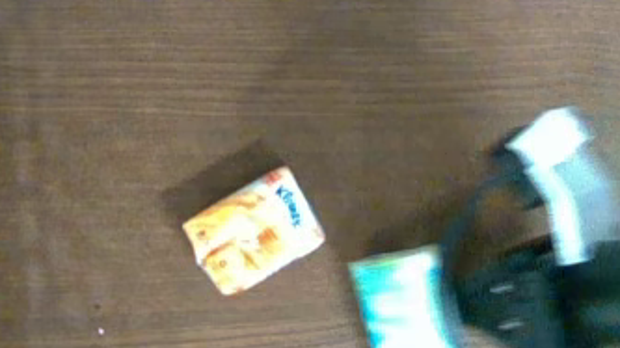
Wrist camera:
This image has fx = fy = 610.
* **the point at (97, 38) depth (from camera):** 40cm
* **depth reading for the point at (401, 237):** 40cm
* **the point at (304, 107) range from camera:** 40cm
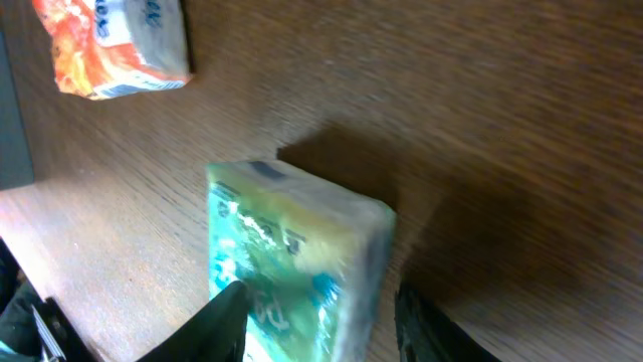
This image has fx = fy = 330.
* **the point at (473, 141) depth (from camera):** 7cm
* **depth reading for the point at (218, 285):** 10cm
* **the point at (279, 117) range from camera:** 11cm
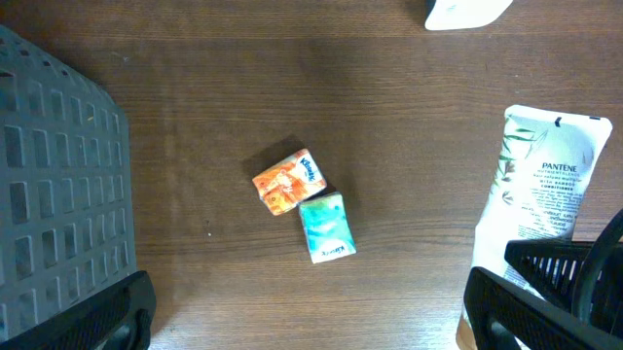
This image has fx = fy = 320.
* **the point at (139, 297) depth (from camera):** 9cm
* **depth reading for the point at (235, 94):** 39cm
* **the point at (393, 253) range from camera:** 41cm
